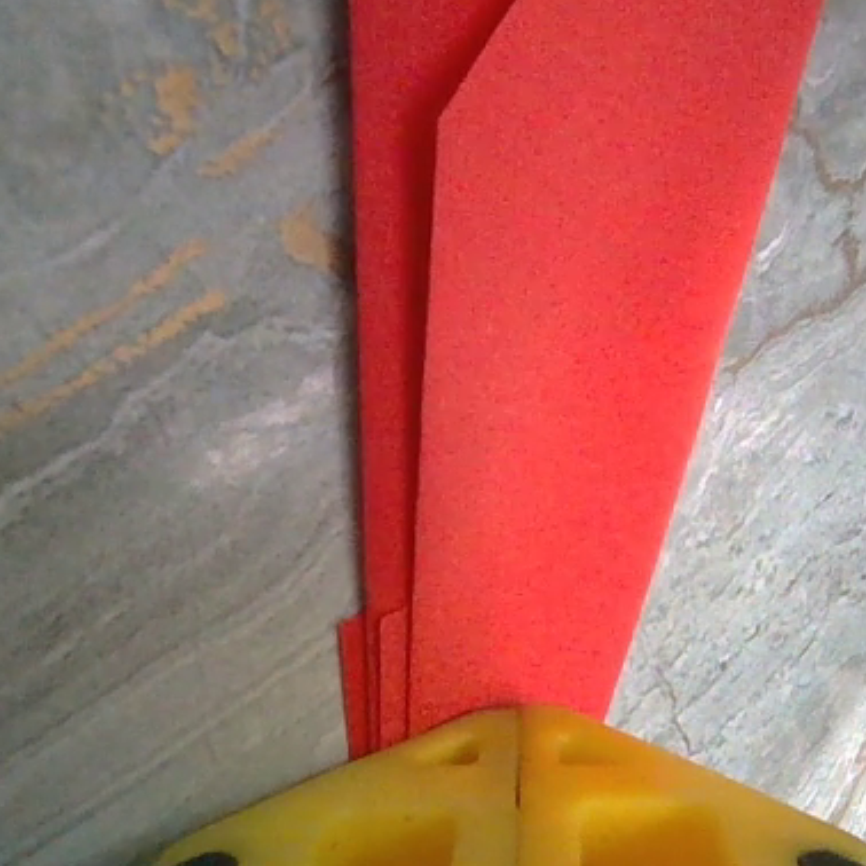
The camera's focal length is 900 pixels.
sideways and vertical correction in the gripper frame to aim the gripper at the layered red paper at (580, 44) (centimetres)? right 0.6 / up 6.8
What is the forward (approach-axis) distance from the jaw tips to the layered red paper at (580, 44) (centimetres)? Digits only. 1.2
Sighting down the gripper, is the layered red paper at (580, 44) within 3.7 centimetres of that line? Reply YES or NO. NO
